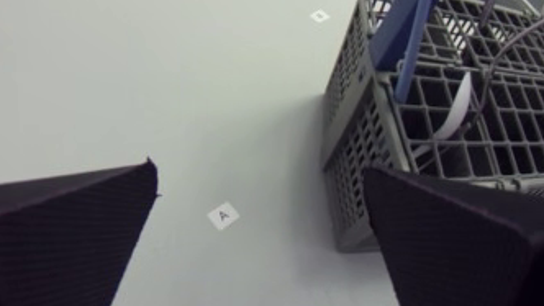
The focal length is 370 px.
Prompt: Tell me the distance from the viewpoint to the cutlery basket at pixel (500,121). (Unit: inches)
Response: 6.9 in

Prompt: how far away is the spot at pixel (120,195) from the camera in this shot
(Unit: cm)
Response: 8.5 cm

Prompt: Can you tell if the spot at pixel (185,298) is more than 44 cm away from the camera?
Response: no

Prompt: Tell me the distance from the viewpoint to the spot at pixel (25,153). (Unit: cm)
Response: 24.8 cm

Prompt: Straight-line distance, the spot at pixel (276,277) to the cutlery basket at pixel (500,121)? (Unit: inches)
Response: 6.6 in

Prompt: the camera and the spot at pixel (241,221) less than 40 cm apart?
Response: yes

